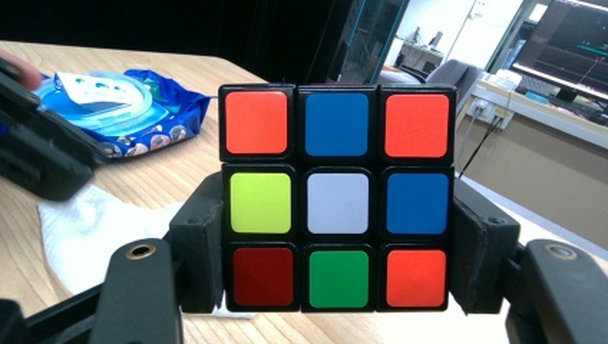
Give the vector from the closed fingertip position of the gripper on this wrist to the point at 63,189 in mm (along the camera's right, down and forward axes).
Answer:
(-123, 2, 35)

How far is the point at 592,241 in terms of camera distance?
1.29 meters

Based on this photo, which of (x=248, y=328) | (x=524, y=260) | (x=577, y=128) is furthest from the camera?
(x=577, y=128)

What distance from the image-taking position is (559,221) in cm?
133.3

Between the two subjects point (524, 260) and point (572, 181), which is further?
point (572, 181)

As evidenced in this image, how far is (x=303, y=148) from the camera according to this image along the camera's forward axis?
79 millimetres

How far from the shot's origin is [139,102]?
11.80 inches

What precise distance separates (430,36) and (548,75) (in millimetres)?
3093

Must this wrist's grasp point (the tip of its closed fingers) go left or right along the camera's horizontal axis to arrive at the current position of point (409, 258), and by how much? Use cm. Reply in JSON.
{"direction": "right", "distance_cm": 1.9}

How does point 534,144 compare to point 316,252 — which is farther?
point 534,144

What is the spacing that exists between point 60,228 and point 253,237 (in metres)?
0.17

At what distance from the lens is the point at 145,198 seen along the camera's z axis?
0.775 feet

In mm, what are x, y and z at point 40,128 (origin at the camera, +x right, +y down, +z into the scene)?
(-143, -24, 168)

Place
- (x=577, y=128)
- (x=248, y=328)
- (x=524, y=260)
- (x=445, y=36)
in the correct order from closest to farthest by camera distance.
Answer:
(x=524, y=260) → (x=248, y=328) → (x=577, y=128) → (x=445, y=36)

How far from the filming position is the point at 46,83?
269mm

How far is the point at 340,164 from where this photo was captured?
80 millimetres

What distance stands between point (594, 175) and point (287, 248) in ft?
5.37

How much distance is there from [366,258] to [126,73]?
372mm

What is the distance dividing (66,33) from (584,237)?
2.07 m

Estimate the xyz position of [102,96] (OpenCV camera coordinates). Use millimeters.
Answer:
(-178, -67, 275)

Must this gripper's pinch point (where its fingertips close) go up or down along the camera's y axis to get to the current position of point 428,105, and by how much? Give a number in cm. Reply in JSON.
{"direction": "up", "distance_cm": 2.3}

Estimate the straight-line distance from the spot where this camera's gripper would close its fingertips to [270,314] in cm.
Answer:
10.9

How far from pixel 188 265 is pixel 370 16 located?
1930 millimetres

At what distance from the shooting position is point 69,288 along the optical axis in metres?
0.16

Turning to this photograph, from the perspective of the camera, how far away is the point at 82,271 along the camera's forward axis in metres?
0.17

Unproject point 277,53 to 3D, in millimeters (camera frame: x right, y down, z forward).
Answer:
(-122, -564, 1486)
